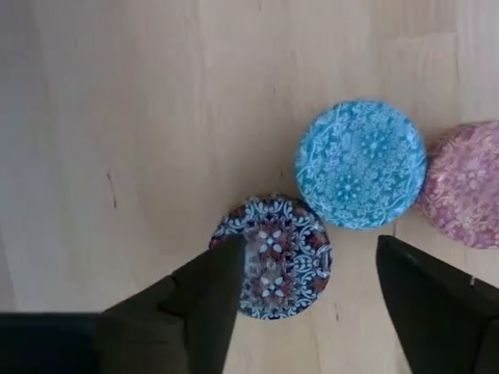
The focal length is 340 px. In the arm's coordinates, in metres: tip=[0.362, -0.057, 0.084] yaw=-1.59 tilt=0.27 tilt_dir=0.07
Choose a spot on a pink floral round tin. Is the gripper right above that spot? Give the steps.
Pink floral round tin: at (490, 182)
Going straight down, the gripper lands at: (303, 223)
Offset right in the picture ≈ 0.088 m
Offset up in the picture ≈ 0.019 m
Picture right, in the arm's axes = (cos(yaw), sin(yaw)) = (cos(-1.59), sin(-1.59)) = (-0.019, -1.000)
Picture up, in the arm's axes = (-sin(yaw), cos(yaw)) = (1.000, -0.019)
Move = offset right × picture right + offset up × picture up = 0.088 × (-0.019, -1.000) + 0.019 × (1.000, -0.019) = (0.017, -0.088) m
New position = tip + move = (0.362, -0.057) + (0.017, -0.088) = (0.379, -0.145) m
Distance to move = √(0.017² + (-0.088)²) = 0.090 m
Lined up (within 0.02 m)? 0.090 ≥ 0.02, so no
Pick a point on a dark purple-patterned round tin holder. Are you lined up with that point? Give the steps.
Dark purple-patterned round tin holder: at (272, 256)
Going straight down, the gripper lands at: (303, 223)
Offset right in the picture ≈ -0.014 m
Offset up in the picture ≈ -0.015 m
Picture right, in the arm's axes = (cos(yaw), sin(yaw)) = (cos(-1.59), sin(-1.59)) = (-0.019, -1.000)
Picture up, in the arm's axes = (-sin(yaw), cos(yaw)) = (1.000, -0.019)
Move = offset right × picture right + offset up × picture up = -0.014 × (-0.019, -1.000) + (-0.015) × (1.000, -0.019) = (-0.015, 0.014) m
New position = tip + move = (0.362, -0.057) + (-0.015, 0.014) = (0.347, -0.043) m
Distance to move = √((-0.015)² + 0.014²) = 0.021 m
Lined up (within 0.02 m)? 0.021 ≥ 0.02, so no
